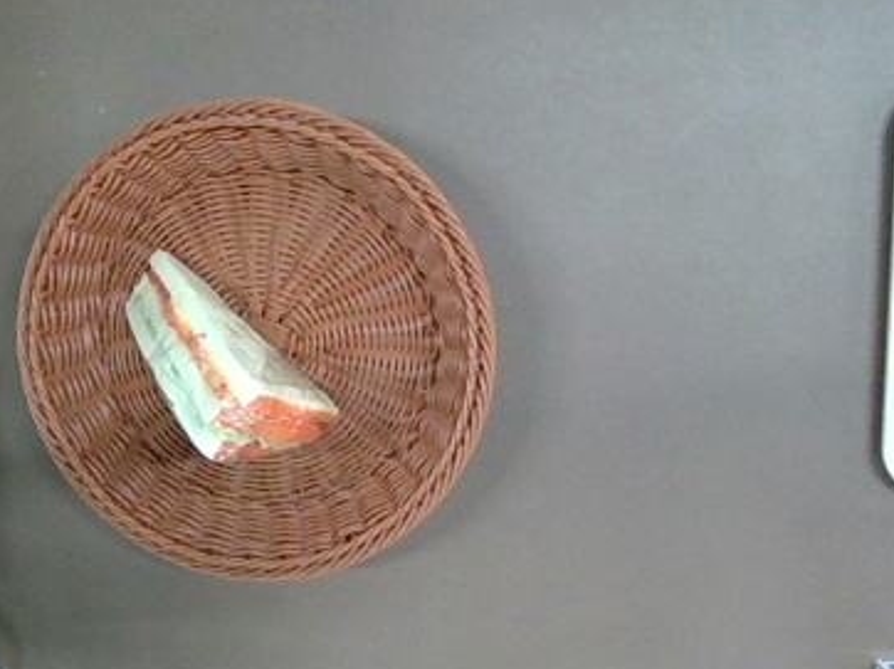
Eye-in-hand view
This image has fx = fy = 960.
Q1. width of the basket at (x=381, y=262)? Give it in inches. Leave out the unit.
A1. 11.5

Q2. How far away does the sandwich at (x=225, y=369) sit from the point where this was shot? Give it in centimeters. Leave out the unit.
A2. 52.3

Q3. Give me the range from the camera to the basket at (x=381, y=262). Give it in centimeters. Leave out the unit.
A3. 61.1

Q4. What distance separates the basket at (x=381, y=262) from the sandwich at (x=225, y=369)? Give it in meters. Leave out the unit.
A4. 0.140

